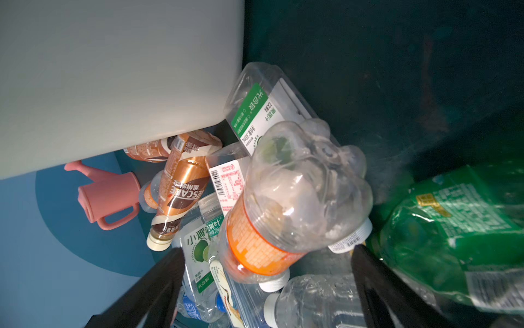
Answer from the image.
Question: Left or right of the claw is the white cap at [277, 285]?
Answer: right

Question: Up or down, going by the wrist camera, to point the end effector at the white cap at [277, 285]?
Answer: down

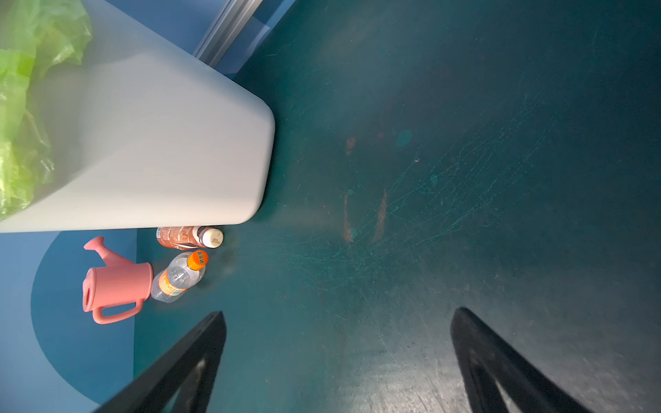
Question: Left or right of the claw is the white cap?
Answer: left

